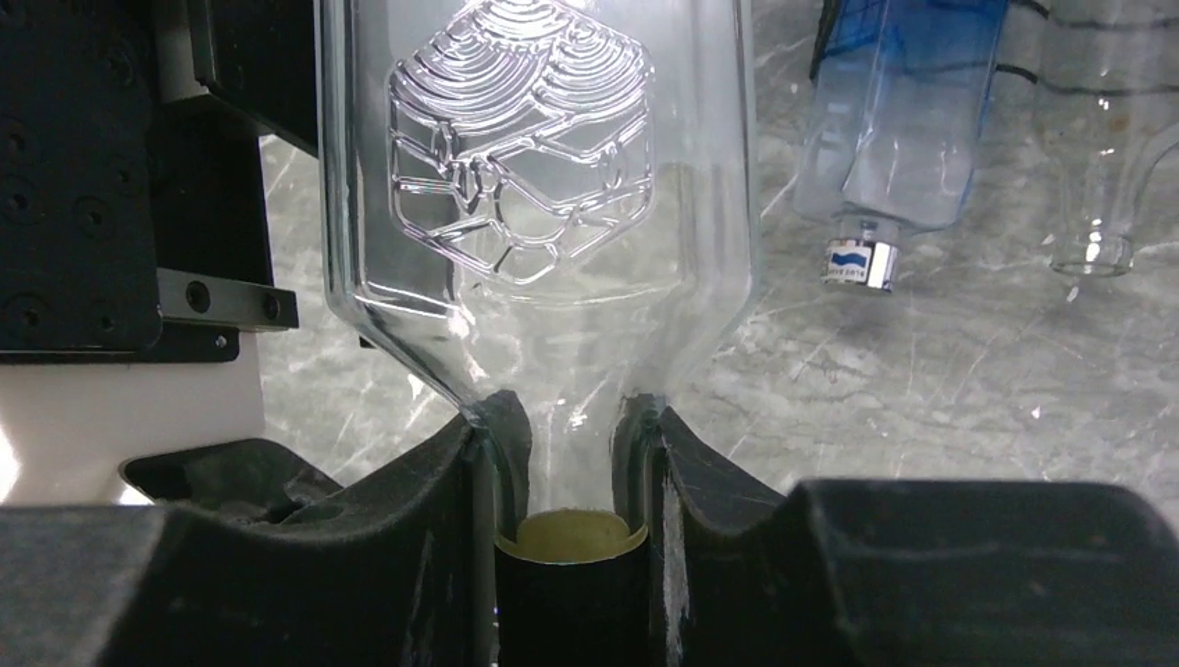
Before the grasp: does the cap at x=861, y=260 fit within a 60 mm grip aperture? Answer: yes
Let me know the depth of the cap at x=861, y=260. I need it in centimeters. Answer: The distance between the lens and the cap at x=861, y=260 is 27.6 cm.
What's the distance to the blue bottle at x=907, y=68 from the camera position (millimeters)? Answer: From the viewpoint of this photo, the blue bottle at x=907, y=68 is 265 mm away.
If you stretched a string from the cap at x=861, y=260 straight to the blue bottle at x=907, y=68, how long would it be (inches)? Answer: The estimated distance from the blue bottle at x=907, y=68 to the cap at x=861, y=260 is 3.4 in.
